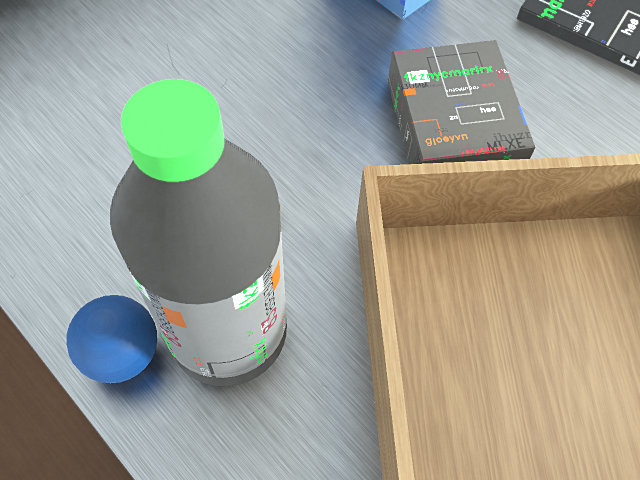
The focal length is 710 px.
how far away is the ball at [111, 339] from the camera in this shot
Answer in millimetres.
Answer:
329 mm
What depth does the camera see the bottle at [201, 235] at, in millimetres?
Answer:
240 mm
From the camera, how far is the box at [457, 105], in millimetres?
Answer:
411 mm
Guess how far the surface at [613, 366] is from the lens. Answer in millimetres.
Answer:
366 mm
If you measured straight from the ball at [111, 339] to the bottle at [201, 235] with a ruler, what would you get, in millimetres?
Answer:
115 mm
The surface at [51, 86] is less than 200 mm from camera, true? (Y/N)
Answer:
N
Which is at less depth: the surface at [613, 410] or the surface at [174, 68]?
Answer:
The surface at [613, 410]
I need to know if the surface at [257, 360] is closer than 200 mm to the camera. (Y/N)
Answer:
N
